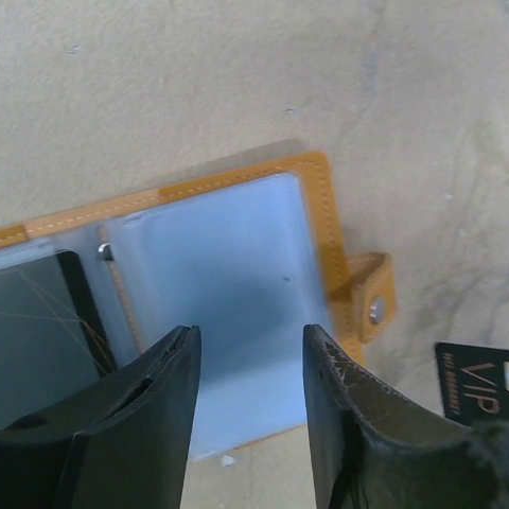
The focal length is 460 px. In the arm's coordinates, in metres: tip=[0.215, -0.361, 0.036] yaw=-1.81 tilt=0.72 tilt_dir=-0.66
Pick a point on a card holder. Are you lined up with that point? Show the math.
Card holder: pixel (212, 251)
Going straight down, the gripper lands at: (241, 326)
Gap right in the image ≈ -0.010 m
Gap up in the image ≈ 0.026 m
Image right, in the arm's axes = (cos(yaw), sin(yaw)) = (cos(-1.81), sin(-1.81)) = (-0.237, -0.972)
Image up, in the arm's axes = (-sin(yaw), cos(yaw)) = (0.972, -0.237)
Move = gap right × image right + gap up × image up = -0.010 × (-0.237, -0.972) + 0.026 × (0.972, -0.237) = (0.028, 0.004) m
Goal = tip + move = (0.215, -0.361) + (0.028, 0.004) = (0.243, -0.357) m
Distance to move = √(0.028² + 0.004²) = 0.028 m
Lined up (within 0.02 m)? 0.028 ≥ 0.02, so no
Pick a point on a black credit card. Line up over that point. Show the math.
Black credit card: pixel (503, 384)
Going straight down, the gripper lands at: (241, 326)
Gap right in the image ≈ 0.073 m
Gap up in the image ≈ -0.013 m
Image right, in the arm's axes = (cos(yaw), sin(yaw)) = (cos(-1.81), sin(-1.81)) = (-0.237, -0.972)
Image up, in the arm's axes = (-sin(yaw), cos(yaw)) = (0.972, -0.237)
Move = gap right × image right + gap up × image up = 0.073 × (-0.237, -0.972) + (-0.013) × (0.972, -0.237) = (-0.030, -0.068) m
Goal = tip + move = (0.215, -0.361) + (-0.030, -0.068) = (0.185, -0.429) m
Distance to move = √((-0.030)² + (-0.068)²) = 0.074 m
Already lined up (within 0.02 m)? 0.074 ≥ 0.02, so no
